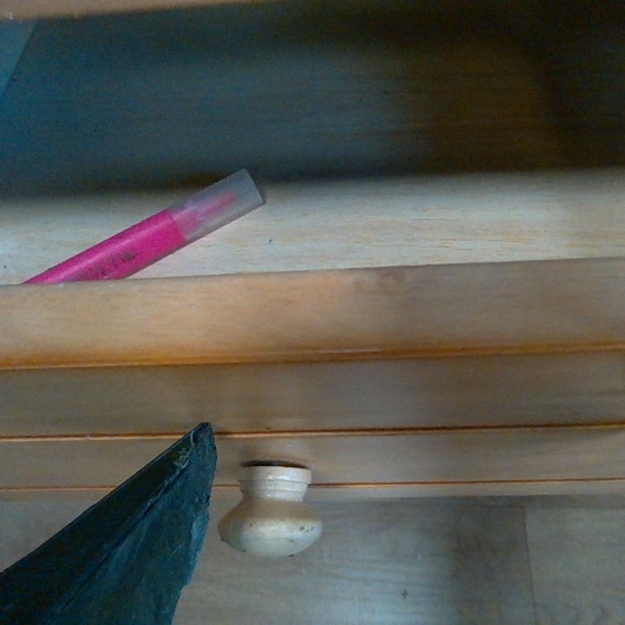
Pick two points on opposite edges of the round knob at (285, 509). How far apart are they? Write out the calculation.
True size ≈ 1.8 cm
Endpoints: (233, 506), (318, 512)
Size in pixels = sqrt((318 - 233)^2 + (512 - 506)^2) = 85 px
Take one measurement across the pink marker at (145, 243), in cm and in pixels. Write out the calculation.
True size ≈ 1.6 cm
Endpoints: (136, 224), (155, 262)
Size in pixels = sqrt((155 - 136)^2 + (262 - 224)^2) = 42 px
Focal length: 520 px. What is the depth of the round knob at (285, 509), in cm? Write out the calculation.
Distance from the camera = focal length * true size / size in pixels = 520 * 1.8 / 85 = 11.0 cm
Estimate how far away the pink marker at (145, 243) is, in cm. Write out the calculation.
Distance from the camera = focal length * true size / size in pixels = 520 * 1.6 / 42 = 19.8 cm
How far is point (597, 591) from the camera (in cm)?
39.8
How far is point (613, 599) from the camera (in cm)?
39.5
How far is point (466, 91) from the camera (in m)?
0.234
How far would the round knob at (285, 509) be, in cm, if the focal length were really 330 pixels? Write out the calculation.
Distance from the camera = focal length * true size / size in pixels = 330 * 1.8 / 85 = 7.0 cm
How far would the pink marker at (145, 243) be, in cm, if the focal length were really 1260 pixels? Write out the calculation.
Distance from the camera = focal length * true size / size in pixels = 1260 * 1.6 / 42 = 48.0 cm
